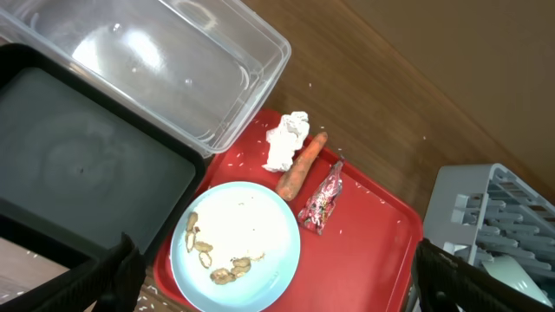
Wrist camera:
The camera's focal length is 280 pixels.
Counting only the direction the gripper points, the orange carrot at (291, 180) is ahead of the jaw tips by 294 millimetres.
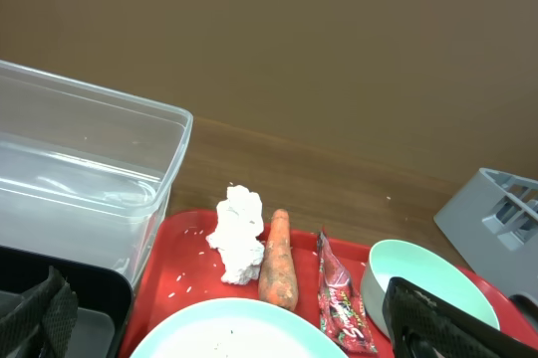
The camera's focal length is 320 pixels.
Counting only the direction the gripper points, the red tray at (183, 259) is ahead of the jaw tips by 179 millimetres.
